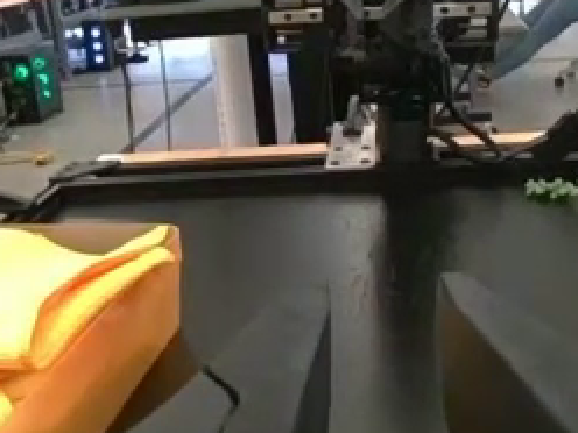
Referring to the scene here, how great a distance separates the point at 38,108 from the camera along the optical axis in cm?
491.6

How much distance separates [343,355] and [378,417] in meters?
0.07

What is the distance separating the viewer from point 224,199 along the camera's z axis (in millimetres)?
749

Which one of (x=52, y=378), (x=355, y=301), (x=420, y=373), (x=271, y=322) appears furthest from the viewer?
(x=355, y=301)

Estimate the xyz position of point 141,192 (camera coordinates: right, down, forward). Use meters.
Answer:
(-0.151, -0.026, 0.783)

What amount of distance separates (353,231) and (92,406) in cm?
29.9

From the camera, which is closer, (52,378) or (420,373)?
(52,378)

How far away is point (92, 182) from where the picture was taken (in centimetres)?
79.9

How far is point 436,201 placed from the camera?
68.4cm

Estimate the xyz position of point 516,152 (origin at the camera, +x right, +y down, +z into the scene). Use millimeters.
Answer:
(224, -63, 731)

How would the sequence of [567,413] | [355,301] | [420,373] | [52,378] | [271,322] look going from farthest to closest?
[355,301]
[420,373]
[52,378]
[271,322]
[567,413]

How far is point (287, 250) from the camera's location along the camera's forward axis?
2.016ft

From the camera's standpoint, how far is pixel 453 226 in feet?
2.04

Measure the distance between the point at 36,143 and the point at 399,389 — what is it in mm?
4211

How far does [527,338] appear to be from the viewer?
83mm

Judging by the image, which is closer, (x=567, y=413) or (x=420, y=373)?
(x=567, y=413)

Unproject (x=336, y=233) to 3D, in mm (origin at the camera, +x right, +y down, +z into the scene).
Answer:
(41, 14, 636)

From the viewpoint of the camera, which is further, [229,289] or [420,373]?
[229,289]

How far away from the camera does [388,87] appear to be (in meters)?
0.73

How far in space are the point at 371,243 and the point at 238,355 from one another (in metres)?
0.53

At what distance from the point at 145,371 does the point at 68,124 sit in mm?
4437

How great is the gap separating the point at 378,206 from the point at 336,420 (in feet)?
1.04

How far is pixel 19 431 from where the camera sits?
33.8 centimetres
